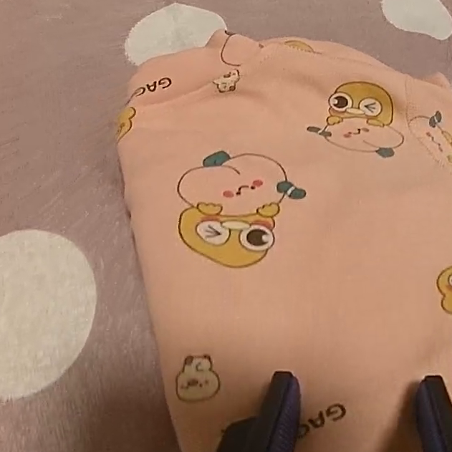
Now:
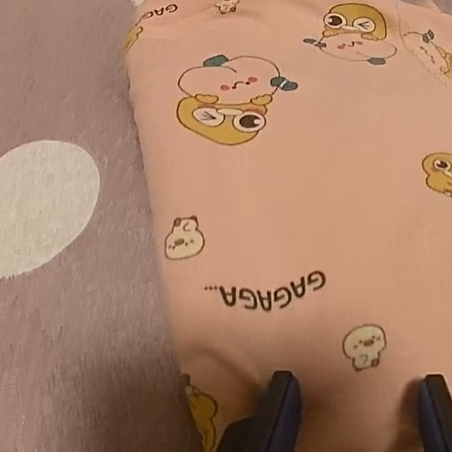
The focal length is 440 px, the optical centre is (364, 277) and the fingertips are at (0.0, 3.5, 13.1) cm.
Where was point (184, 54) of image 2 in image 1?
[182, 148]
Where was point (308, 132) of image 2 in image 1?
[318, 246]
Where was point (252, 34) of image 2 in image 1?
[254, 119]
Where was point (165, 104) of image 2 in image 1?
[165, 216]
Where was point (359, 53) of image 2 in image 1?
[367, 142]
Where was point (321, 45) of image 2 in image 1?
[326, 134]
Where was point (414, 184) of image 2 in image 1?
[430, 306]
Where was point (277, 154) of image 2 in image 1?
[287, 276]
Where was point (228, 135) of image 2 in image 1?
[235, 255]
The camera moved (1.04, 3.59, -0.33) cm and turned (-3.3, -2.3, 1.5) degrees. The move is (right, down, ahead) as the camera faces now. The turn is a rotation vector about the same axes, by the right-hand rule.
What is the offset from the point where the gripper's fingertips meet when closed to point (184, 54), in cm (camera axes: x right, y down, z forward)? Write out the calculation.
In image 1: (182, 148)
Lens distortion: too large to triangulate
Depth by eye ≈ 16.0 cm
Right of the camera ≈ -7.8 cm
Down from the camera ≈ -9.6 cm
From the fingertips = (right, down, depth) − fingertips = (-7.8, -9.6, 16.0) − (0.0, 3.5, 13.1) = (-7.8, -13.1, 2.9) cm
If I closed now, would that point be between the fingertips? no
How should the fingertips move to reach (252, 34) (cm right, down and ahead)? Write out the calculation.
In image 1: (254, 119)
Lens distortion: too large to triangulate
Depth by eye ≈ 17.7 cm
Right of the camera ≈ -5.2 cm
Down from the camera ≈ -11.3 cm
From the fingertips = (right, down, depth) − fingertips = (-5.2, -11.3, 17.7) − (0.0, 3.5, 13.1) = (-5.2, -14.8, 4.6) cm
If I closed now, would that point be between the fingertips? no
